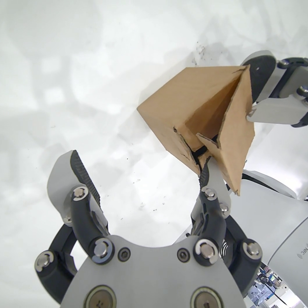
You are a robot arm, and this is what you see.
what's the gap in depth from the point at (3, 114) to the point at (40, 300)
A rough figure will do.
13 cm
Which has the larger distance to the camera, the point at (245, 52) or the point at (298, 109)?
the point at (245, 52)
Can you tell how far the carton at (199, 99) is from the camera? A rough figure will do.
11 cm
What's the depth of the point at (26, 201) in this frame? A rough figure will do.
15 cm
